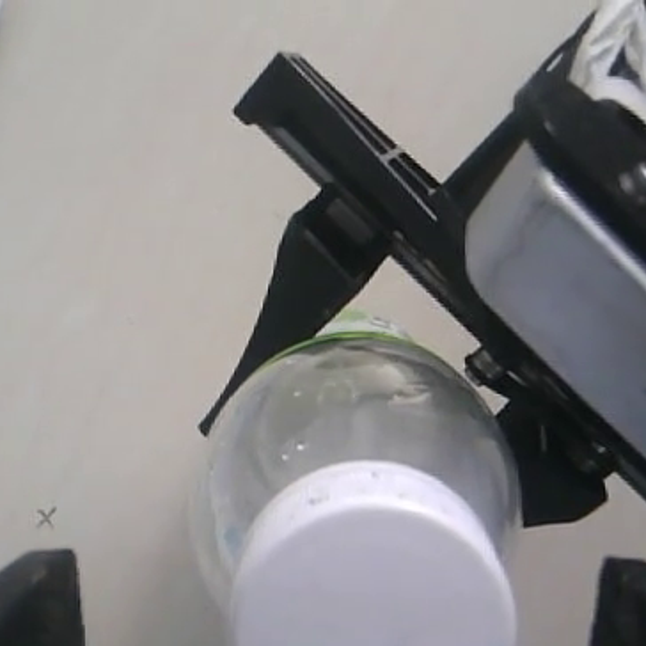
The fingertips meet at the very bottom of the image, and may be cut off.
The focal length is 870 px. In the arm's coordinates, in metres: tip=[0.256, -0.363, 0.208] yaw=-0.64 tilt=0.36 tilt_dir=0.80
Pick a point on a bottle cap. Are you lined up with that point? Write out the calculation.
Bottle cap: pixel (375, 613)
Spot straight below the gripper: (349, 619)
Offset right in the image ≈ 0.002 m
Offset up in the image ≈ 0.004 m
Image right, in the arm's axes = (cos(yaw), sin(yaw)) = (cos(-0.64), sin(-0.64)) = (0.802, -0.597)
Image up, in the arm's axes = (-sin(yaw), cos(yaw)) = (0.597, 0.802)
Move = offset right × image right + offset up × image up = 0.002 × (0.802, -0.597) + 0.004 × (0.597, 0.802) = (0.004, 0.002) m
Goal = tip + move = (0.256, -0.363) + (0.004, 0.002) = (0.260, -0.361) m
Length of the move = √(0.004² + 0.002²) = 0.004 m
Lined up (within 0.02 m)? 0.004 < 0.02, so yes
